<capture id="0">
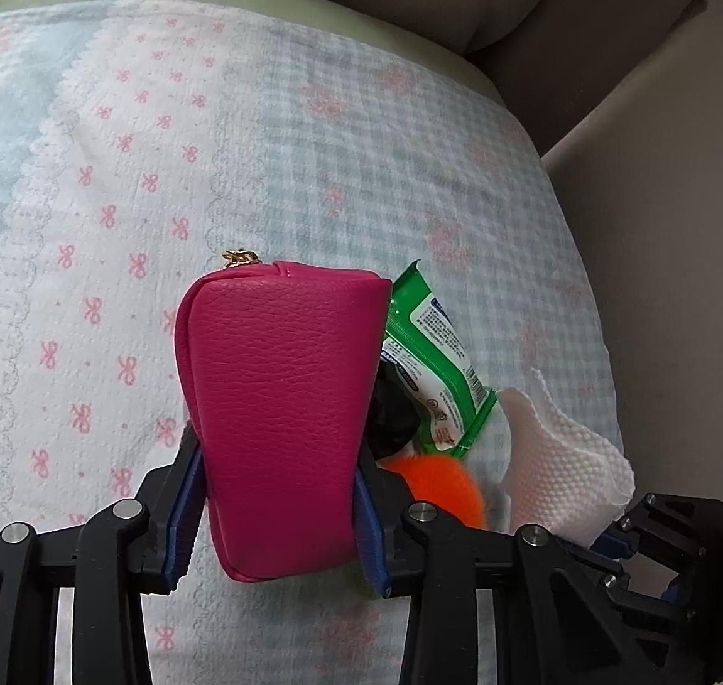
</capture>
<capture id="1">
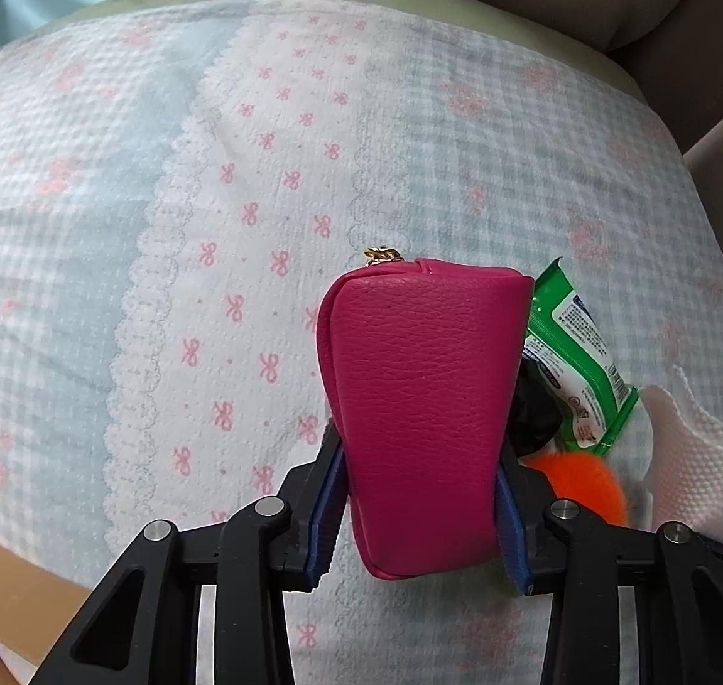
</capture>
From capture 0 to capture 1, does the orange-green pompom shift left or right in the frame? right
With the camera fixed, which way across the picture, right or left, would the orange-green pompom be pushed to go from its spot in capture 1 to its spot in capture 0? left
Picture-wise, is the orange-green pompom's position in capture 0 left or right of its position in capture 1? left
